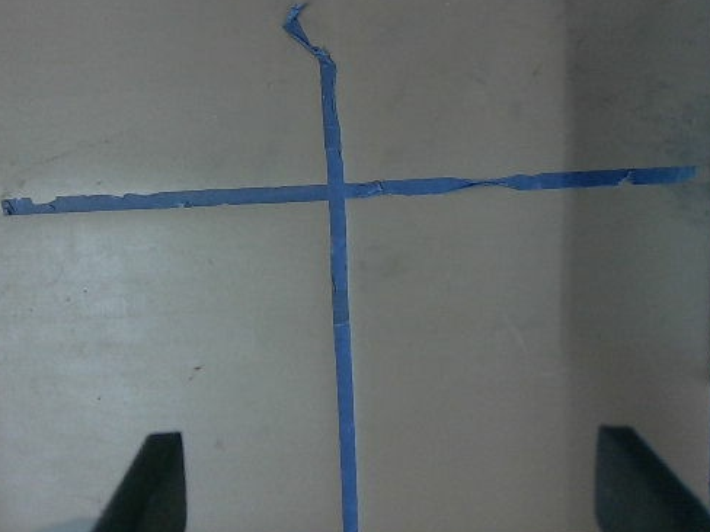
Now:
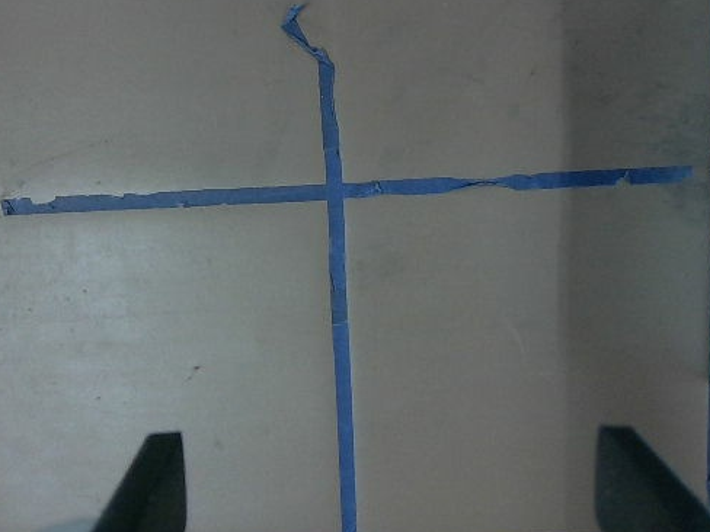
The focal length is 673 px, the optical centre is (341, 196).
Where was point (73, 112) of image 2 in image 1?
[73, 112]
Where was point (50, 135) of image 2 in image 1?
[50, 135]
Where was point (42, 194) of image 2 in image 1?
[43, 194]
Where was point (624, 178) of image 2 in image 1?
[627, 178]
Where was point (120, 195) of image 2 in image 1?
[120, 195]
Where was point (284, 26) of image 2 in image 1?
[285, 26]
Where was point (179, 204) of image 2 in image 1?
[180, 204]
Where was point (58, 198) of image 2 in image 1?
[59, 198]
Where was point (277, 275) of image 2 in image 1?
[278, 275]
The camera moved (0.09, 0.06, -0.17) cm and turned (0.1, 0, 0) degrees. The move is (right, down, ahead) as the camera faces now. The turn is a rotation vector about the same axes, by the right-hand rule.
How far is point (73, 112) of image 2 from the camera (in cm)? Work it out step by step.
In image 1: (73, 112)
Lens distortion: small
Without the rotation = (73, 112) rotated by (-0.1, 0, 0) degrees = (73, 113)
Parallax in y = 113 − 112 = 1 px, too small to triangulate
Estimated depth ≈ 41.6 cm
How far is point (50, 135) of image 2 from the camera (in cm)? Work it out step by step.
In image 1: (50, 135)
Lens distortion: small
Without the rotation = (50, 135) rotated by (-0.1, 0, 0) degrees = (50, 136)
Parallax in y = 136 − 135 = 1 px, too small to triangulate
Estimated depth ≈ 41.8 cm
